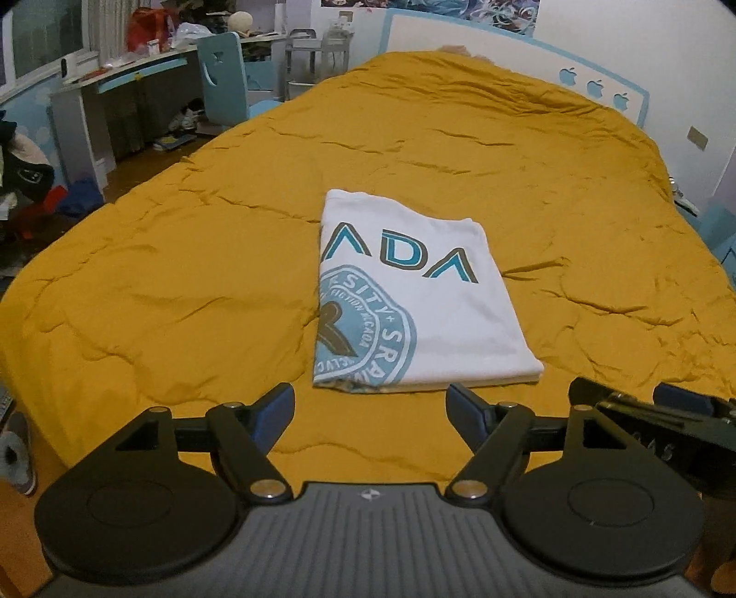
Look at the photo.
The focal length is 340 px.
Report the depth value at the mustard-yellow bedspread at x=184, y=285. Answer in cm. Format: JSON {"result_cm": 40.6}
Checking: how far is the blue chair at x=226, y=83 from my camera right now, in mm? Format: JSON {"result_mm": 1059}
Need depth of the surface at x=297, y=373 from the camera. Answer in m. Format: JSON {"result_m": 0.371}
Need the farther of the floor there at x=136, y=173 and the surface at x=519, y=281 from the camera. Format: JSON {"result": "floor there at x=136, y=173"}
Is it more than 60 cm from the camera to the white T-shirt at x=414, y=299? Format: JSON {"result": false}
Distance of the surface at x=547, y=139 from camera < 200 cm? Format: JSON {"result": true}
